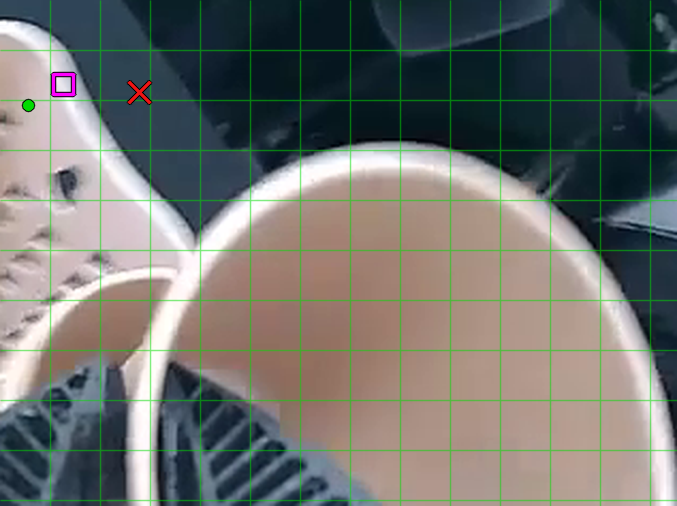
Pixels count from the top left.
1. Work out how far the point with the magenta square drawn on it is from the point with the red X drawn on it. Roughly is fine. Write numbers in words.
eighteen centimetres
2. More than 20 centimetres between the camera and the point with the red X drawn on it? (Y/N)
Y
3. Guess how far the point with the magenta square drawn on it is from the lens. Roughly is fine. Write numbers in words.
twenty-five centimetres
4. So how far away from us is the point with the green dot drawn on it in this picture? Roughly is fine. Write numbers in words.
twenty-six centimetres
